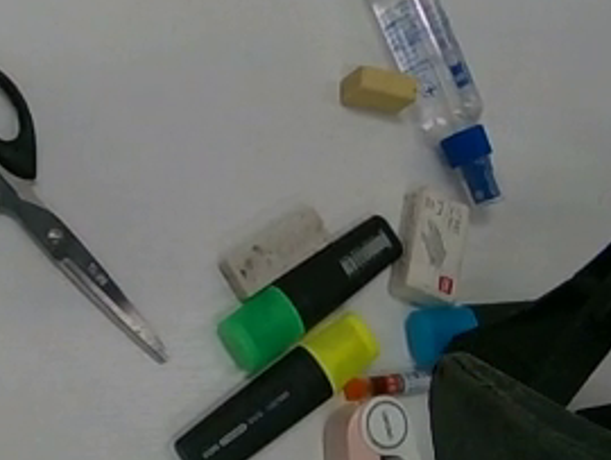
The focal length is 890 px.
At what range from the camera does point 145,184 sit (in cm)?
39.4

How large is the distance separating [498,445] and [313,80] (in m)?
0.350

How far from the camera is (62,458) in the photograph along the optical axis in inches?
13.57

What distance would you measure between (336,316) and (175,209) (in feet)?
0.301

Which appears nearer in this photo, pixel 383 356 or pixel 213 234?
pixel 213 234

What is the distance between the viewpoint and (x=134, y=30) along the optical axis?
41.1cm

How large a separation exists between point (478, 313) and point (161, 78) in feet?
0.629

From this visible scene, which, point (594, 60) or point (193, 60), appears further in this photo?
point (594, 60)

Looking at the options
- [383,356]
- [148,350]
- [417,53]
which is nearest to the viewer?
[148,350]

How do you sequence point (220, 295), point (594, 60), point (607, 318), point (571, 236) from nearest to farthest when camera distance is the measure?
point (607, 318) → point (220, 295) → point (571, 236) → point (594, 60)

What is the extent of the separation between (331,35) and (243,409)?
0.662 feet

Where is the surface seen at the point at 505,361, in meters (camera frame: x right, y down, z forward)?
(0.083, 0.055, 0.383)

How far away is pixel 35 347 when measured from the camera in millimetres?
351

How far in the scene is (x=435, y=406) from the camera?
0.150m

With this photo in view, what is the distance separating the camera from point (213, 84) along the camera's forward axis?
1.391ft

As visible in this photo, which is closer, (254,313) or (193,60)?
(254,313)

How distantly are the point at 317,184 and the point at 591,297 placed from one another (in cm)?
14.3

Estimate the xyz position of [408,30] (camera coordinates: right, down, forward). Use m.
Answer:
(0.052, -0.104, 0.477)

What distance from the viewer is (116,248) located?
37.9 cm

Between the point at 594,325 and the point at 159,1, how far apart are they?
0.241 m

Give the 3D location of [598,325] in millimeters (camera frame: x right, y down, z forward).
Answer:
(108, 36, 345)

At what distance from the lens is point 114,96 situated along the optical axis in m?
0.397

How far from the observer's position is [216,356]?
0.388 m
